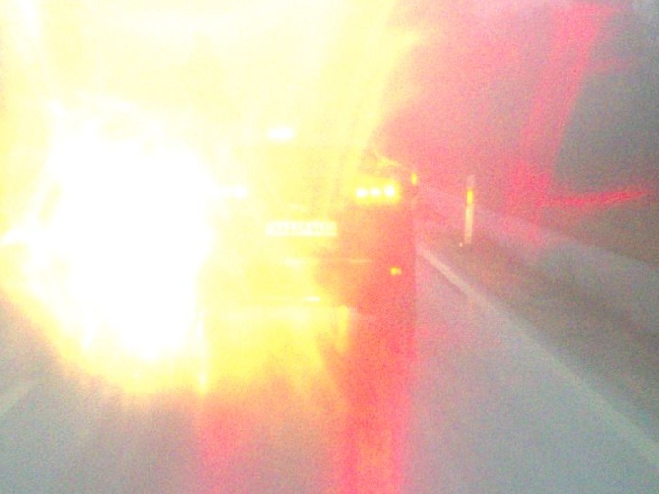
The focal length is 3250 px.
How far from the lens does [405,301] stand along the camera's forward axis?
23.4m

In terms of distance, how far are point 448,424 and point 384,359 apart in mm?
654

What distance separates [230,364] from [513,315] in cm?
208

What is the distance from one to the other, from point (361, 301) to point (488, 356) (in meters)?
0.99

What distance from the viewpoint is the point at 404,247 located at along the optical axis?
77.1 ft

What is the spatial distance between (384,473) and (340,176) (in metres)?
2.18

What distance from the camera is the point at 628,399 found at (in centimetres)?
1898

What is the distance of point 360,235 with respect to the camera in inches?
922

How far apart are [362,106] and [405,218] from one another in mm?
863

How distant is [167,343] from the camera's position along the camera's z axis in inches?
920

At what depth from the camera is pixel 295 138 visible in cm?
2344

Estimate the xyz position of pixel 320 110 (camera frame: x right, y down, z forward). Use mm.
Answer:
(-70, -984, 23595)

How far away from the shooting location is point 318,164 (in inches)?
925

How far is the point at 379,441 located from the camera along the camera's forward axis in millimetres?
23453

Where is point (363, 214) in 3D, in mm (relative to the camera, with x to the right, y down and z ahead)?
(243, -232, 23387)

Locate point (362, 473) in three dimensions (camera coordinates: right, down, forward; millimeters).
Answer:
(242, 1631, 23616)

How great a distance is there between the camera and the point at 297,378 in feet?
77.5

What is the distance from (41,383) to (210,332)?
421 centimetres
